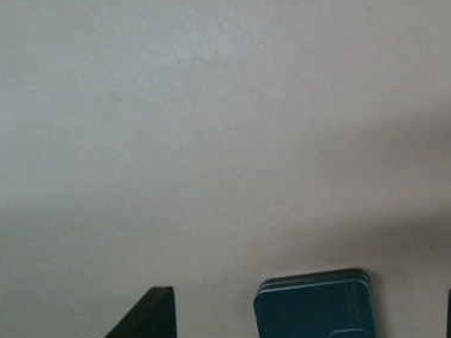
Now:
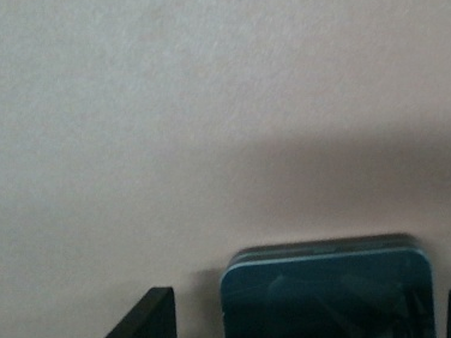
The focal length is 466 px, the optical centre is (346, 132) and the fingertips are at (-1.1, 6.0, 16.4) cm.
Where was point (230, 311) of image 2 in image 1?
[261, 316]
